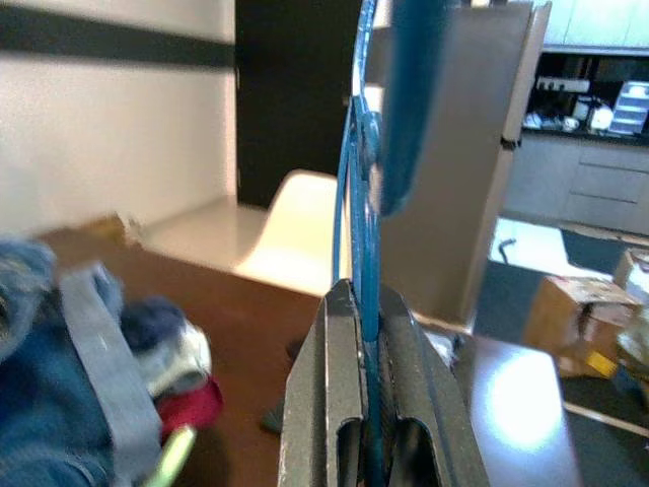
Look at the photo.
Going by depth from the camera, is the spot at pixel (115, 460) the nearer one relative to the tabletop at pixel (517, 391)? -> Yes.
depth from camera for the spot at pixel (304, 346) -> 3.2 in.
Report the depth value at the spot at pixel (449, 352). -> 20.3 in.
